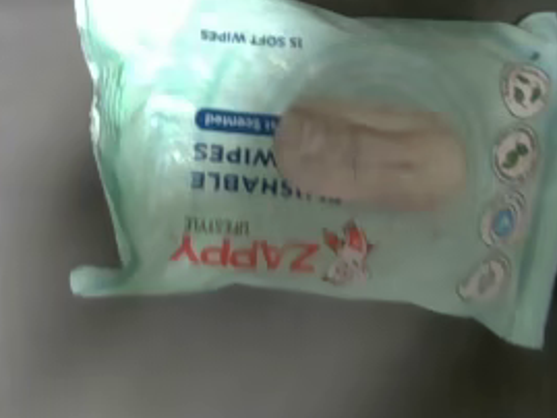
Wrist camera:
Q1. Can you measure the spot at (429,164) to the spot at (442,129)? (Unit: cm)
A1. 0.8cm

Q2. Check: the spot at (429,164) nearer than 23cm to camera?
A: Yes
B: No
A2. A

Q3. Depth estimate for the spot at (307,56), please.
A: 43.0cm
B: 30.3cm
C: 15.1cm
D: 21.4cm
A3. C

